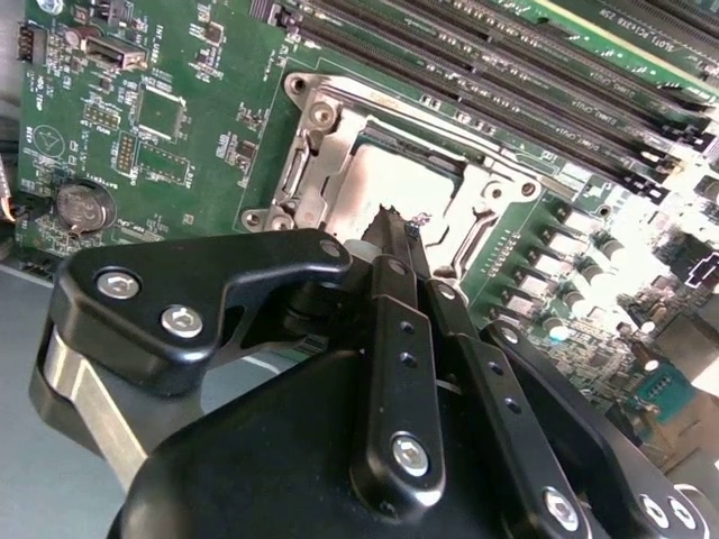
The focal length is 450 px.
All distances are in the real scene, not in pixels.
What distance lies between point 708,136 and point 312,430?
15.6cm

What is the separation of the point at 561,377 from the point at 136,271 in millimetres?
98

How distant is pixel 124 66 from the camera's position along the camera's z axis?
147mm

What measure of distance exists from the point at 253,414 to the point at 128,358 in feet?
0.068

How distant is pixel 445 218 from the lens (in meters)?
0.171

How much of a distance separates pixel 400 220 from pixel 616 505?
111mm

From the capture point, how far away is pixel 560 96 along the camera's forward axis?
0.152 metres

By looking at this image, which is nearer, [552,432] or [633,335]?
[552,432]

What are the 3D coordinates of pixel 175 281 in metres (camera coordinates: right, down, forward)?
(-0.032, 0.003, 0.078)

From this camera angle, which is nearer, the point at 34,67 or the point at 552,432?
the point at 552,432

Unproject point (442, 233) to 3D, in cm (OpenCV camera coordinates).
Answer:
(3.3, -1.3, 17.4)

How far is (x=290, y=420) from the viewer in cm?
6.8

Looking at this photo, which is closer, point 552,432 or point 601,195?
point 552,432

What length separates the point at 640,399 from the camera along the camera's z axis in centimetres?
21.3

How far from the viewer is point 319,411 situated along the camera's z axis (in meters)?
0.072

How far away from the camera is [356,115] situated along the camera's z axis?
155 millimetres

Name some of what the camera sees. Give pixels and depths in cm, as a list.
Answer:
- cpu [411,180]: 16.3 cm

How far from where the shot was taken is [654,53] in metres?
0.147
